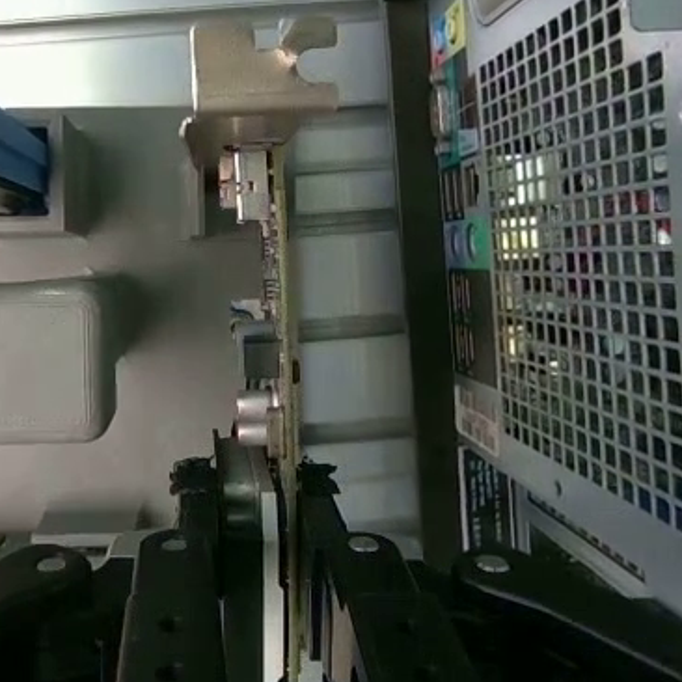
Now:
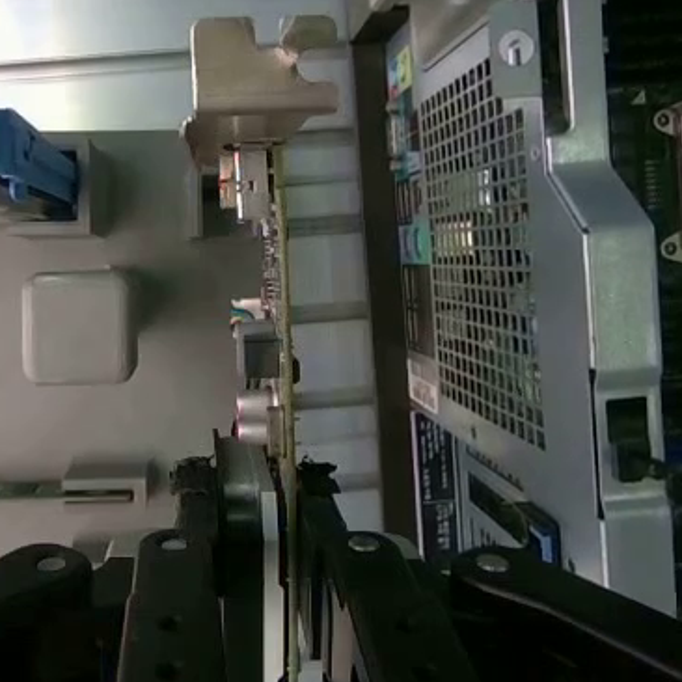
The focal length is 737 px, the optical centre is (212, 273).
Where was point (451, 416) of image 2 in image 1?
[522, 463]
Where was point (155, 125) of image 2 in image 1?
[147, 101]
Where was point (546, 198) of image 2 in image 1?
out of view
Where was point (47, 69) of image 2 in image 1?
[17, 34]
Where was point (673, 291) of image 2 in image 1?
out of view
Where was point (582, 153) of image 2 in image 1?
out of view
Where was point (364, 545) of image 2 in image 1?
on the gripper
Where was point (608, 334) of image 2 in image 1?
out of view
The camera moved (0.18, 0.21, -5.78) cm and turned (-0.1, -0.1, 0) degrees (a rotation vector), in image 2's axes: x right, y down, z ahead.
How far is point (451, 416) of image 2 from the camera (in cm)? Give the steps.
Same point in image 1: (522, 463)
Lens distortion: small
With the camera's turn undone = (522, 463) rotated by (0.1, 0.1, 0) degrees = (523, 462)
Parallax in x = 523 - 451 = 72 px
Pixels from centre = 523 - 212 = 311 px
Depth = (focal length * move right - pixels from centre * move ahead) / parallax = (737 * 0.18 - 311 * (-5.78)) / 72 = (132.66 - (-1797.58)) / 72 = 1930.24 / 72 = 26.8 cm
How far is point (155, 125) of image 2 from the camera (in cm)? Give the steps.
Same point in image 1: (147, 101)
Lens distortion: small
With the camera's turn undone = (147, 101) rotated by (0.1, 0.1, 0) degrees = (148, 100)
Parallax in y = 100 - 125 = -25 px
Pixels from centre = 100 - 273 = -173 px
Depth = (focal length * move down - pixels from centre * move ahead) / parallax = (737 * 0.21 - (-173) * (-5.78)) / (-25) = (154.77 - 999.94) / (-25) = -845.17 / (-25) = 33.8 cm
